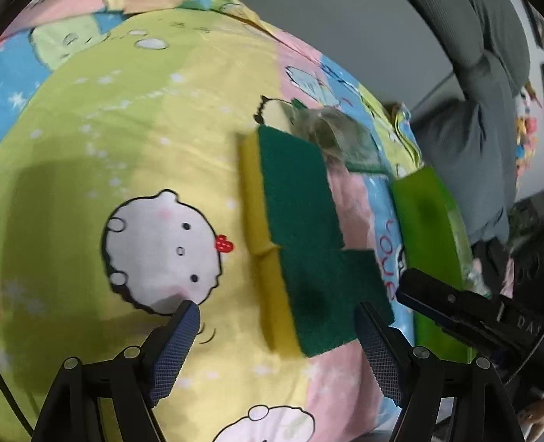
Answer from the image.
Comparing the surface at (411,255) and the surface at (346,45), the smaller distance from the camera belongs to the surface at (411,255).
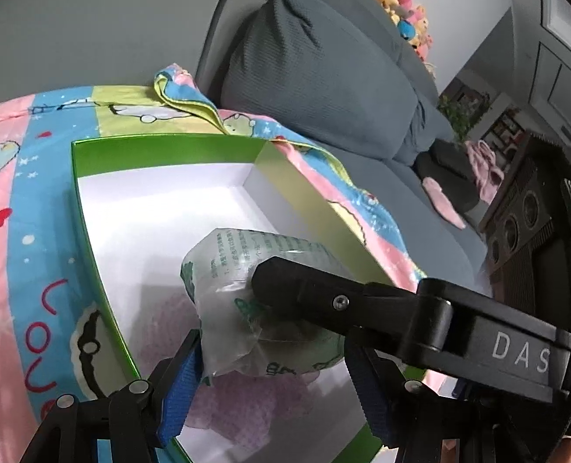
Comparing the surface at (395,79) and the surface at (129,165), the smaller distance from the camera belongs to the surface at (129,165).
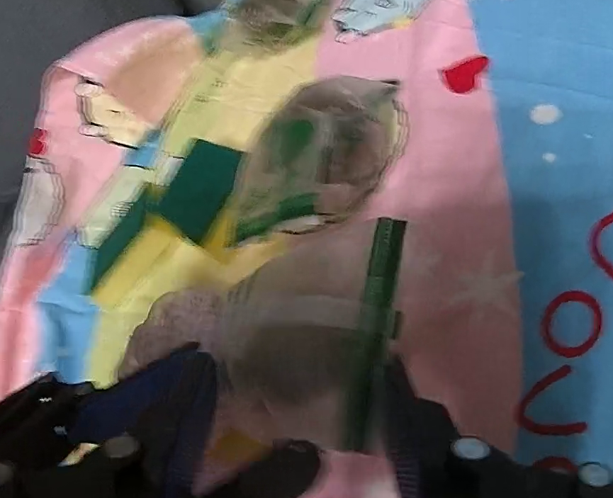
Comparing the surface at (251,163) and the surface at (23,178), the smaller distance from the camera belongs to the surface at (251,163).
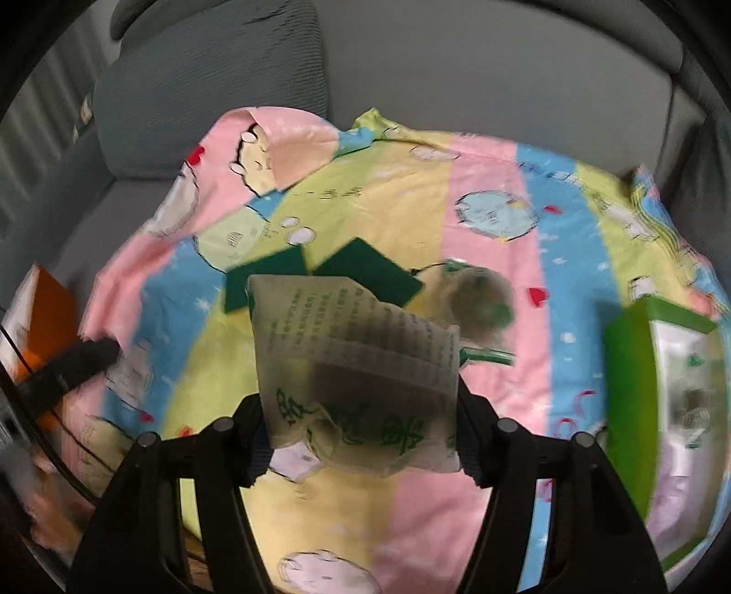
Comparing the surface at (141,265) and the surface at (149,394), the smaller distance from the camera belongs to the surface at (149,394).
